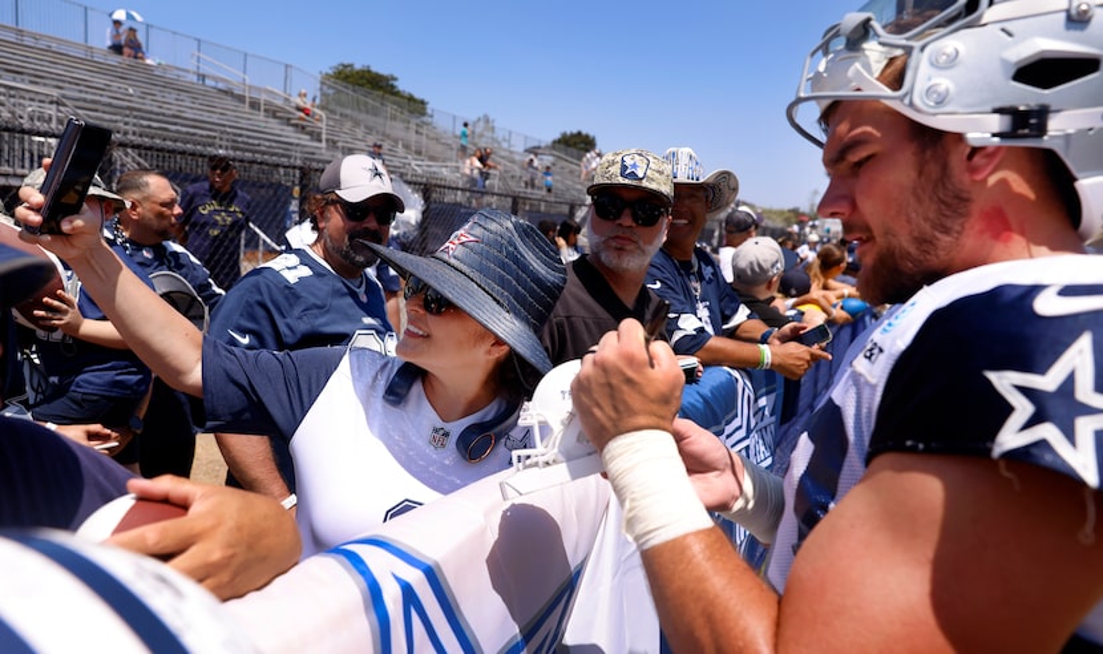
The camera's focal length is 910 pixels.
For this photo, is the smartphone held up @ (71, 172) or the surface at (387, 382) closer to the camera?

the smartphone held up @ (71, 172)

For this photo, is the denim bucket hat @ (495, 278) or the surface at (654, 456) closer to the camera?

the surface at (654, 456)

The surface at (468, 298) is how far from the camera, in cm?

140.0 centimeters

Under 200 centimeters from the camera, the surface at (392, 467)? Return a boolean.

true

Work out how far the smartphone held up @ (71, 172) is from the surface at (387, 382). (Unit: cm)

54.5 centimeters

